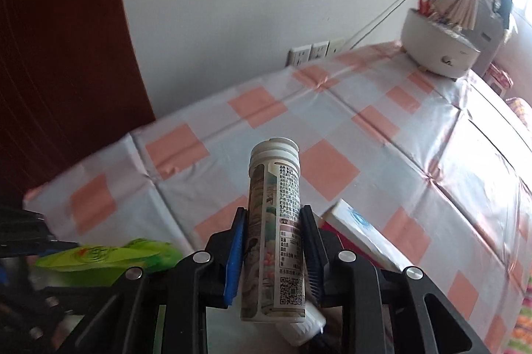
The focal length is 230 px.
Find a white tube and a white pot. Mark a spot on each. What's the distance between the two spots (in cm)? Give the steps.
White tube: pixel (274, 231), depth ≈ 10.7 cm
White pot: pixel (438, 47), depth ≈ 34.9 cm
Offset in the image plane ≈ 45.7 cm
Depth offset = 34.9 - 10.7 = 24.2 cm
Distance = √(offset in the image plane² + depth offset²) = √(45.7² + 24.2²) = 51.7 cm
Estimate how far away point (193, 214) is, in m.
0.191
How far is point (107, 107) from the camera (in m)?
0.211
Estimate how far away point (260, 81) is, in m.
0.308
